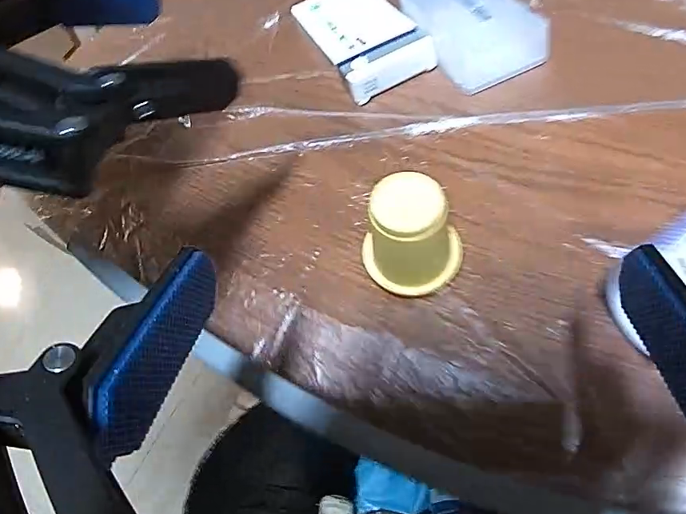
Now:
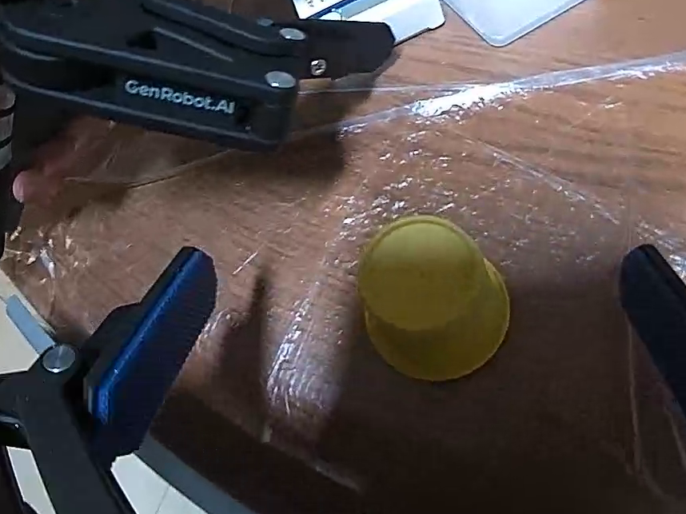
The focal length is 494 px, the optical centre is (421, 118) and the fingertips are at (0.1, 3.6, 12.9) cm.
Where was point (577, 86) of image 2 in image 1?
[521, 124]
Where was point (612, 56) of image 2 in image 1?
[550, 105]
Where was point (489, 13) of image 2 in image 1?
[464, 70]
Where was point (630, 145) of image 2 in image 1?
[554, 163]
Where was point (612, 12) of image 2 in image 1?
[555, 75]
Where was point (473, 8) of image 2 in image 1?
[453, 65]
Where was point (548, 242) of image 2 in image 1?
[490, 219]
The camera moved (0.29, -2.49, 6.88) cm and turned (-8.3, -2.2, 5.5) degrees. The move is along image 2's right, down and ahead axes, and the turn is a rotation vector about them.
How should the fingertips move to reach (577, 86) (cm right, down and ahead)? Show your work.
Match in image 1: (521, 124)
Lens distortion: small
With the camera's turn undone = (521, 124) rotated by (8.3, 2.2, -5.5) degrees = (539, 41)
Disparity in y = 41 - 86 = -45 px
Pixels from centre = 41 - 118 = -77 px
Depth = (focal length * move down - pixels from centre * move ahead) / disparity = (494 * (-2.49) - (-77) * 6.88) / (-45) = (-1230.06 - (-529.76)) / (-45) = -700.3 / (-45) = 15.6 cm
Right of the camera ~ 5.1 cm
Down from the camera ~ -1.0 cm
Offset = (right, down, depth) - fingertips = (5.1, -1.0, 15.6) - (0.1, 3.6, 12.9) = (5.0, -4.6, 2.7) cm
Between the fingers? no
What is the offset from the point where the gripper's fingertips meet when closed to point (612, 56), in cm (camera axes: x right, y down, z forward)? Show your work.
Match in image 1: (550, 105)
Lens distortion: too large to triangulate
Estimated depth ~ 16.2 cm
Right of the camera ~ 6.7 cm
Down from the camera ~ -2.2 cm
Offset = (right, down, depth) - fingertips = (6.7, -2.2, 16.2) - (0.1, 3.6, 12.9) = (6.6, -5.8, 3.3) cm
Between the fingers? no
